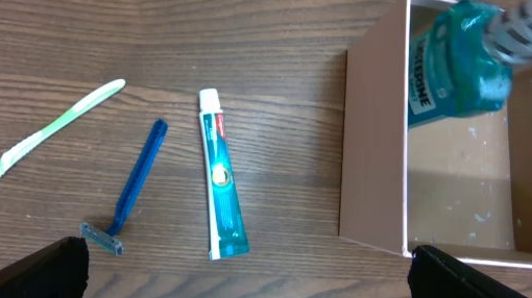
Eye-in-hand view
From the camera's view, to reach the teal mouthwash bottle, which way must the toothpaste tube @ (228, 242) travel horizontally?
Right

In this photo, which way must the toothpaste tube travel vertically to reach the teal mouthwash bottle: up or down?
Up

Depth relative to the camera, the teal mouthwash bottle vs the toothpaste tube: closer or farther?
Closer

